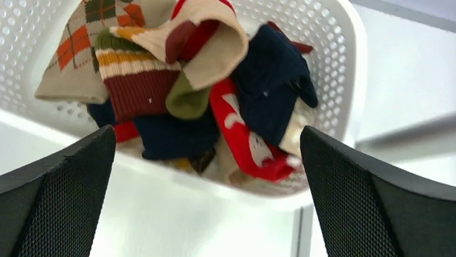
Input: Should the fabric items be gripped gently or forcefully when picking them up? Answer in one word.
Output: Gently
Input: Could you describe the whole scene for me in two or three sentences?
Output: A white basket with small holes in its sides sits on a pale surface, holding a jumbled pile of small fabric items. The fabrics come in red, beige, olive green, dark blue and brown, some with stripes or a checked pattern. Two dark gripper fingers reach in from the lower left and right corners.
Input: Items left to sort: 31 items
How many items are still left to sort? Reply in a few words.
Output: 31 items
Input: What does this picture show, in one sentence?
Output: It shows a close view of a white perforated basket filled with colorful knitted or fabric items, with dark gripper fingers at the lower corners.
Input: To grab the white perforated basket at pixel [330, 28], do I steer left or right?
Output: Right
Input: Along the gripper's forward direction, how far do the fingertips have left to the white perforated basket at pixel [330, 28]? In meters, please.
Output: Approx. 0.185 meters
